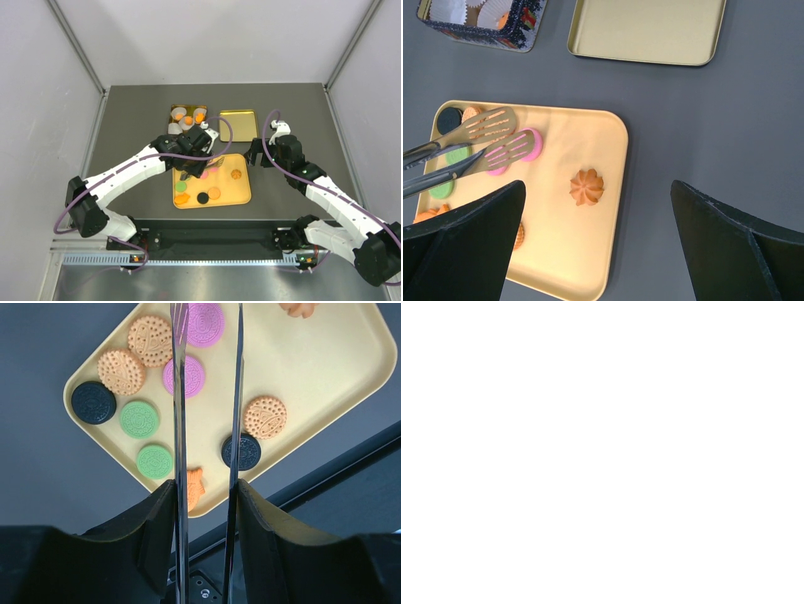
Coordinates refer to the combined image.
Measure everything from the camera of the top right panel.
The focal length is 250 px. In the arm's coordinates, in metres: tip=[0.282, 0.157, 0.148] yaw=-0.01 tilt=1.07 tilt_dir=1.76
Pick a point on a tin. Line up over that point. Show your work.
Tin: at (497, 39)
Where the gripper would land: (638, 189)
Error right in the image: about -0.177 m
Error up in the image: about 0.195 m
Image right, in the arm's axes = (cos(yaw), sin(yaw)) = (cos(-0.01), sin(-0.01)) = (1.000, -0.010)
Image up, in the arm's axes = (-sin(yaw), cos(yaw)) = (0.010, 1.000)
Move = error right * image right + error up * image up = -0.177 * (1.000, -0.010) + 0.195 * (0.010, 1.000) = (-0.175, 0.197) m
Goal = tip + move = (0.282, 0.157) + (-0.175, 0.197) = (0.107, 0.354) m
Length of the move = sqrt((-0.175)^2 + 0.197^2) = 0.264 m
Lined up to begin with (within 0.02 m)? 0.264 >= 0.02, so no
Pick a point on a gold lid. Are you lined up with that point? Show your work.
Gold lid: at (647, 28)
Where the gripper would land: (638, 189)
Error right in the image: about 0.016 m
Error up in the image: about 0.190 m
Image right, in the arm's axes = (cos(yaw), sin(yaw)) = (cos(-0.01), sin(-0.01)) = (1.000, -0.010)
Image up, in the arm's axes = (-sin(yaw), cos(yaw)) = (0.010, 1.000)
Move = error right * image right + error up * image up = 0.016 * (1.000, -0.010) + 0.190 * (0.010, 1.000) = (0.018, 0.190) m
Goal = tip + move = (0.282, 0.157) + (0.018, 0.190) = (0.300, 0.347) m
Length of the move = sqrt(0.018^2 + 0.190^2) = 0.191 m
Lined up (within 0.02 m)? 0.191 >= 0.02, so no
